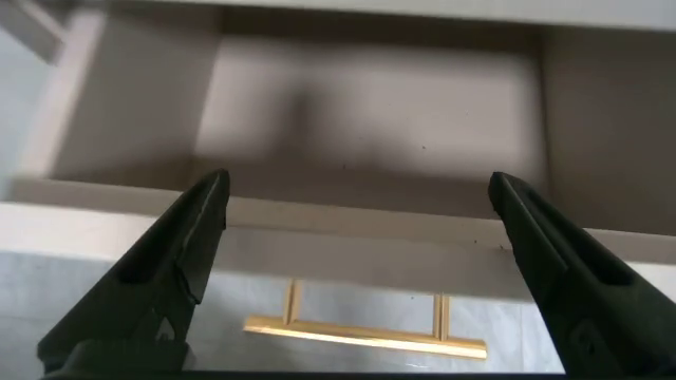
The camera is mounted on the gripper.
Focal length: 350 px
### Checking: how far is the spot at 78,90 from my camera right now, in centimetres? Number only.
19.8

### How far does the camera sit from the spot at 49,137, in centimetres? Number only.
18.8

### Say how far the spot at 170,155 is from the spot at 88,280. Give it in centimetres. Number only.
52.4

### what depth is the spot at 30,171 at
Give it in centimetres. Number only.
17.9

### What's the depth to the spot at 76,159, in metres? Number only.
0.202

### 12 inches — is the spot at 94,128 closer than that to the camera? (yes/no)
yes

